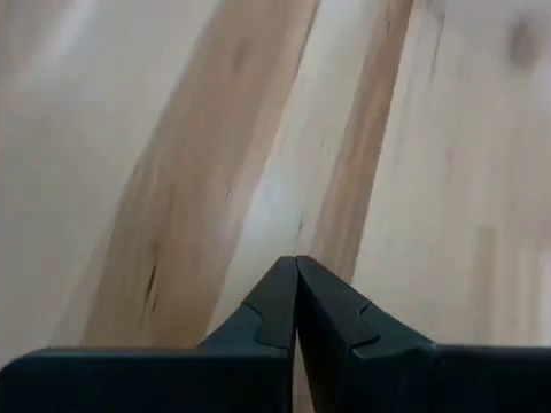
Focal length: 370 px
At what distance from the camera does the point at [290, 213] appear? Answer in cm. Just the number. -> 13.8
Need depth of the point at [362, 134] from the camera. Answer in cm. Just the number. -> 15.7
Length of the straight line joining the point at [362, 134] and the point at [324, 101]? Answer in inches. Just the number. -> 0.8
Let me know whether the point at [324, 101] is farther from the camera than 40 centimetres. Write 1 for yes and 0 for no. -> 0
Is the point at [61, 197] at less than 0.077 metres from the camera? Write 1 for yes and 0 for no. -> 0
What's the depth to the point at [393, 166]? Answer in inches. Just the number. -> 6.1
